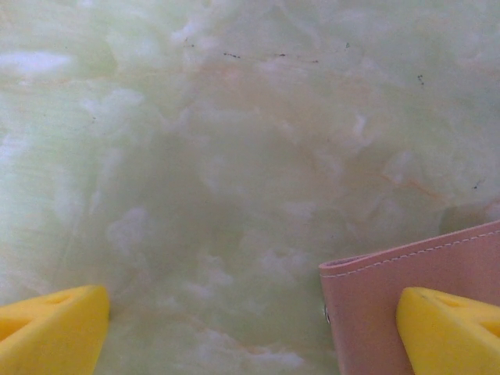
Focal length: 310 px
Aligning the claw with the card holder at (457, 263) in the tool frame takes six centimetres to the right and zero centimetres up.
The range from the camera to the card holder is ten centimetres.
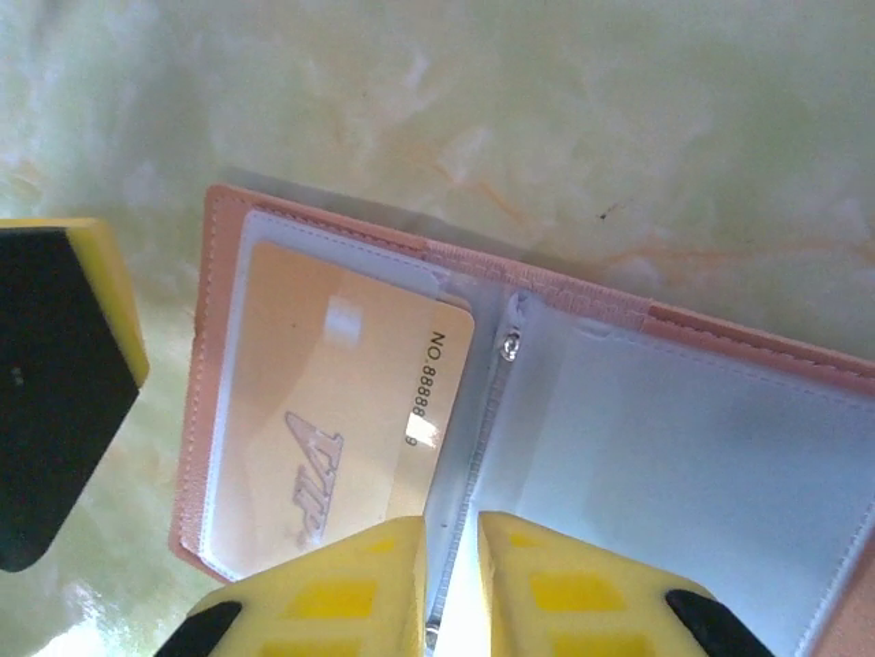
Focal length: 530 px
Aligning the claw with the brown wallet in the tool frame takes four centimetres to the right and one centimetre up.
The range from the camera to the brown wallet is ten centimetres.
